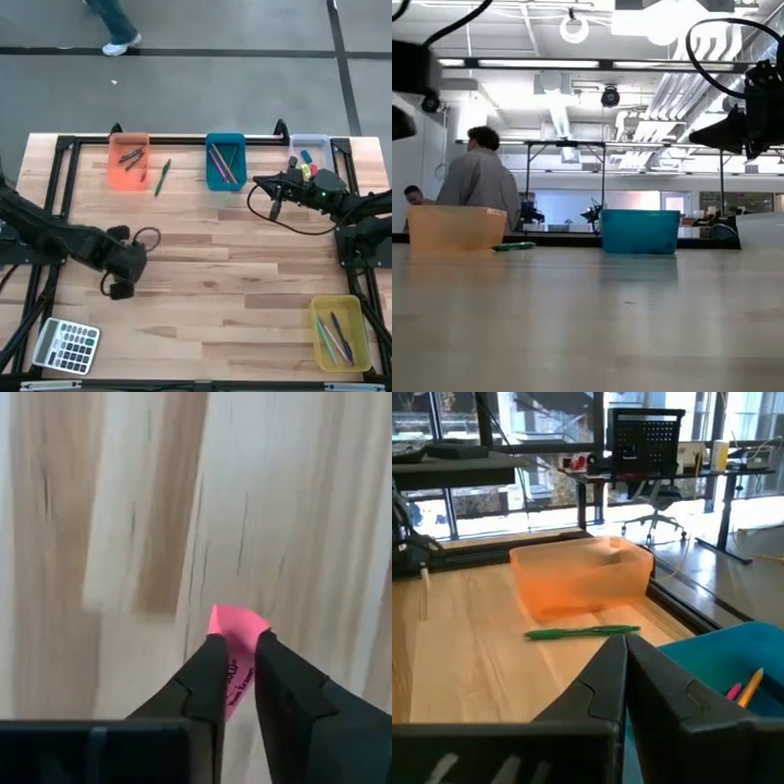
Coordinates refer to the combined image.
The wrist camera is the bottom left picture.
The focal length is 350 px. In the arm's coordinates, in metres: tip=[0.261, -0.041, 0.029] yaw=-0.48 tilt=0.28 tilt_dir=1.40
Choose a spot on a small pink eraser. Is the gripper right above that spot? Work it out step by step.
Small pink eraser: at (240, 620)
Where the gripper would land: (244, 625)
Gap right in the picture ≈ -0.002 m
Gap up in the picture ≈ 0.010 m
Picture right, in the arm's axes = (cos(yaw), sin(yaw)) = (cos(-0.48), sin(-0.48)) = (0.887, -0.462)
Picture up, in the arm's axes = (-sin(yaw), cos(yaw)) = (0.462, 0.887)
Move = gap right * picture right + gap up * picture up = -0.002 * (0.887, -0.462) + 0.010 * (0.462, 0.887) = (0.003, 0.010) m
New position = tip + move = (0.261, -0.041) + (0.003, 0.010) = (0.264, -0.031) m
Distance to move = sqrt(0.003^2 + 0.010^2) = 0.010 m
Lined up (within 0.02 m)? 0.010 < 0.02, so yes
